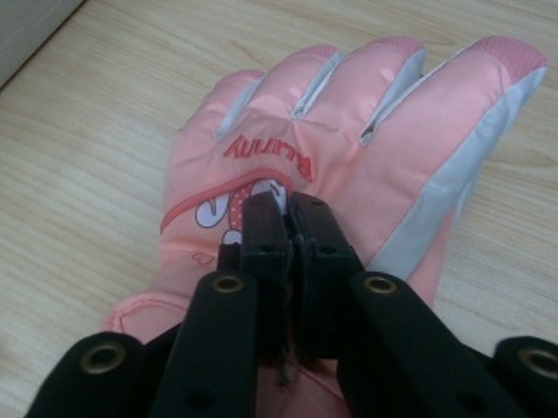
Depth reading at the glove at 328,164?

13.6 centimetres

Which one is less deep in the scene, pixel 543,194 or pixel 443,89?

pixel 443,89

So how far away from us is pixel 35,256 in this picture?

16.8 centimetres

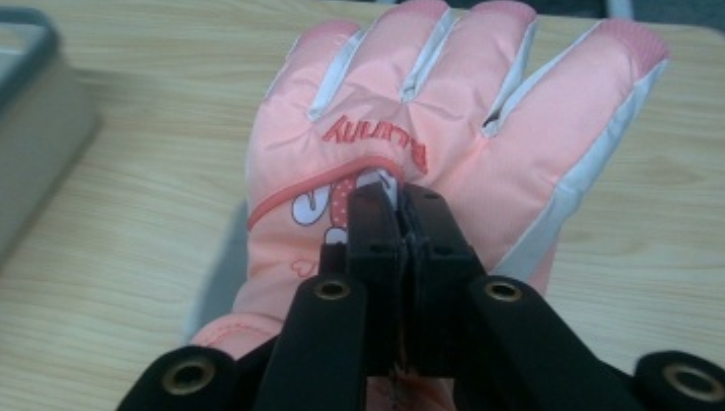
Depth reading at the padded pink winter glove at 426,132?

13.6 centimetres

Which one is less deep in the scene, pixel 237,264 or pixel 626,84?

pixel 626,84

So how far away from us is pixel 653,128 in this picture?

34.3 centimetres

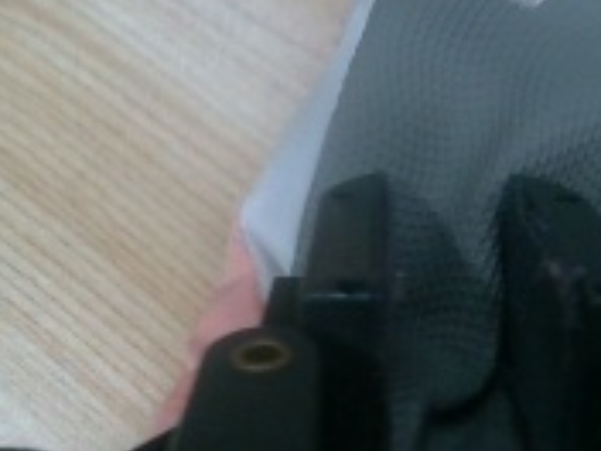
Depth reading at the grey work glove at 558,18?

11.0 centimetres

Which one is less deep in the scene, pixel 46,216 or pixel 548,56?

pixel 548,56

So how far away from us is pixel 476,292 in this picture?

9.8 centimetres

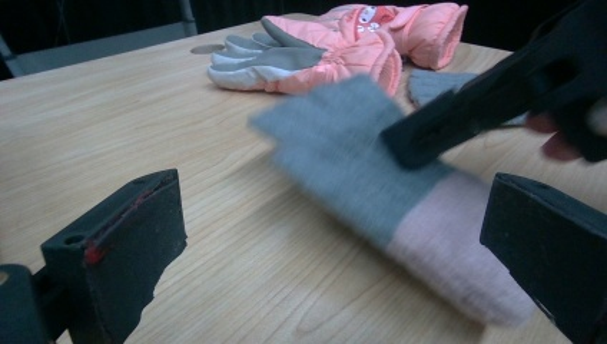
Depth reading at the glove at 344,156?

17.1 centimetres

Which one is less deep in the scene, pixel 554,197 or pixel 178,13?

pixel 554,197

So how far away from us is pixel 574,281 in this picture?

6.2 centimetres

